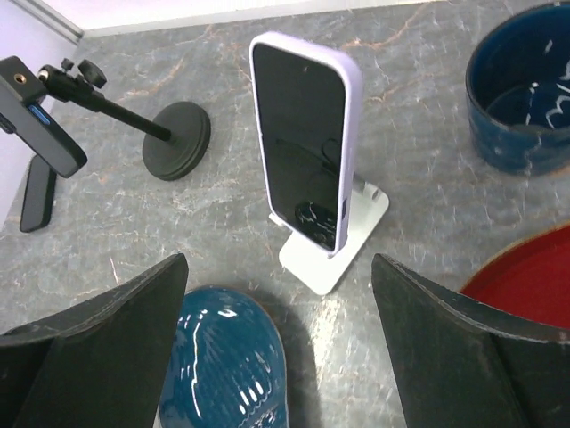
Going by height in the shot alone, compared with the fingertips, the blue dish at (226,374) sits lower.
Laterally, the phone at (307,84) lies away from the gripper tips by 0.6 inches to the right.
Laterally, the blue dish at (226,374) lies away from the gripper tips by 2.1 inches to the left.
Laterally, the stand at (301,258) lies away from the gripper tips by 0.8 inches to the right.
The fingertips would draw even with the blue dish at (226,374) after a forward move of 0.8 inches.
